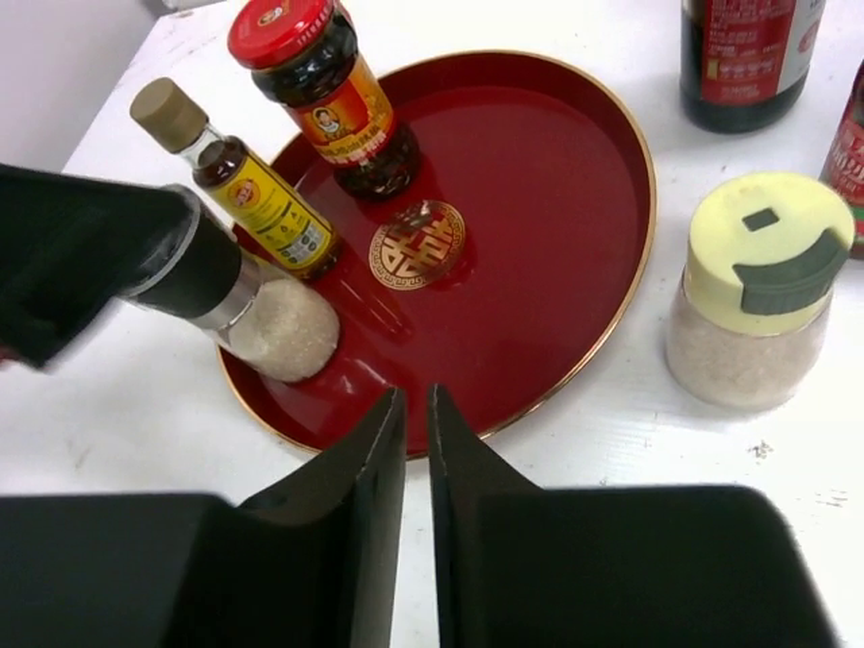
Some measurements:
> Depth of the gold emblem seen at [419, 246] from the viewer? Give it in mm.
roughly 355 mm
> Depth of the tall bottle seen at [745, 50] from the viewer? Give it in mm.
roughly 257 mm
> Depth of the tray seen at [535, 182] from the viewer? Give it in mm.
roughly 342 mm
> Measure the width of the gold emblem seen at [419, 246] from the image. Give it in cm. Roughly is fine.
roughly 7 cm
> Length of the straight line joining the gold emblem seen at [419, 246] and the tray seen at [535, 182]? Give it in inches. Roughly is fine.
roughly 3 in
